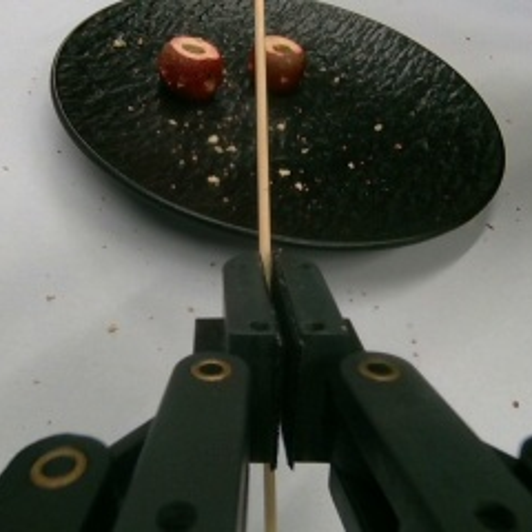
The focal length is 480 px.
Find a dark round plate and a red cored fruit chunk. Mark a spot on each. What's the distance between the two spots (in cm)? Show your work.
Dark round plate: at (389, 147), depth ≈ 22.4 cm
Red cored fruit chunk: at (189, 58), depth ≈ 21.3 cm
Difference in the image plane ≈ 9.9 cm
Depth difference = 22.4 - 21.3 = 1.1 cm
Distance = √(difference in the image plane² + depth difference²) = √(9.9² + 1.1²) = 10.0 cm
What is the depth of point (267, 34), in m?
0.277
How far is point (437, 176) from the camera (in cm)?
20.7
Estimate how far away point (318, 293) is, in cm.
8.3
